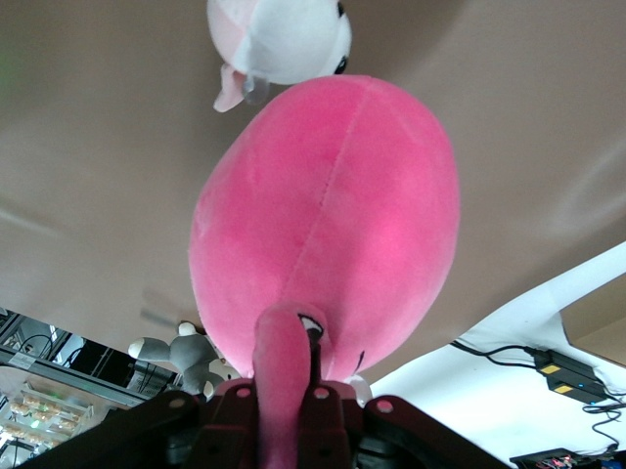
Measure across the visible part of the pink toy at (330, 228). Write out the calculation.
True size ≈ 15.6 cm
Edges: (223, 352), (431, 113)
Apparent size = √((431 - 223)² + (352 - 113)²) = 317 px
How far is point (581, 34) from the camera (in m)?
0.347
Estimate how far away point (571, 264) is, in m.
0.555
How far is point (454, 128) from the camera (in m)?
0.438
